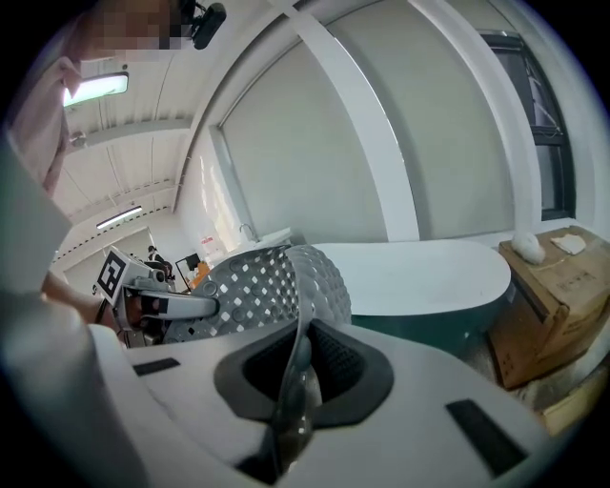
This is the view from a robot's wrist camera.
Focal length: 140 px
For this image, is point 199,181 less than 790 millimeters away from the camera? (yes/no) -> No
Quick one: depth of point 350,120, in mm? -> 807 millimeters
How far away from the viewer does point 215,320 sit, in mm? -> 159 millimeters
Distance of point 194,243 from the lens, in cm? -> 341.9 centimeters
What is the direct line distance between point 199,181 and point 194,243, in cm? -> 220.5 centimeters
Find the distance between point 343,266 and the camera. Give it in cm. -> 107.3 centimeters
